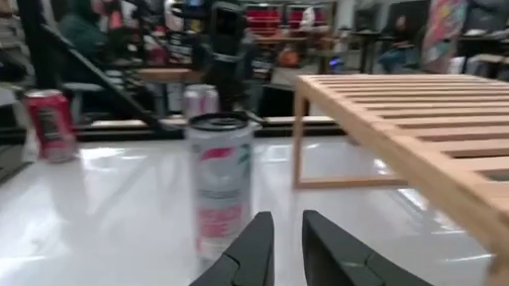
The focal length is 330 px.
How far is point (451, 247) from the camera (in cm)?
37.7
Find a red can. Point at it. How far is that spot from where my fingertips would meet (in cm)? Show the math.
Where the fingertips would meet: pixel (286, 232), depth ≈ 10.9 cm
Red can: pixel (46, 102), depth ≈ 58.1 cm
Ahead = object depth - fingertip depth = 58.1 - 10.9 = 47.2 cm
Right of the fingertips ≈ -38.1 cm
Down from the fingertips ≈ -15.0 cm
Distance = sqrt(ahead^2 + right^2 + down^2) = sqrt(47.2^2 + (-38.1)^2 + (-15.0)^2) = 62.5 cm
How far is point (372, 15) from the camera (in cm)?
466.0
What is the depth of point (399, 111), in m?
0.266
